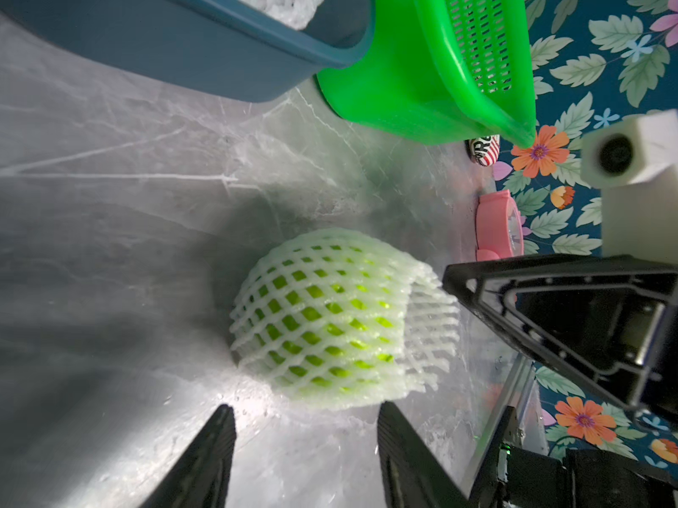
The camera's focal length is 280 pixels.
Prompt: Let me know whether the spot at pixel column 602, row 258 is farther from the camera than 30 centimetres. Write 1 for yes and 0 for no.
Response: 0

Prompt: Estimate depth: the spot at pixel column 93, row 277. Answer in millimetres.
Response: 100 millimetres.

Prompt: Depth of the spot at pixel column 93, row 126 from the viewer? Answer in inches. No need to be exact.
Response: 4 inches.

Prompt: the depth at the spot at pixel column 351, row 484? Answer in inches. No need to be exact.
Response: 8 inches.

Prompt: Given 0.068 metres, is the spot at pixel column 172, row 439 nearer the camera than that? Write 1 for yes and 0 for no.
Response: 0

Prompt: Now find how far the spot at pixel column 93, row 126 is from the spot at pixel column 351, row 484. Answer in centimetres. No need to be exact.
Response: 24 centimetres.

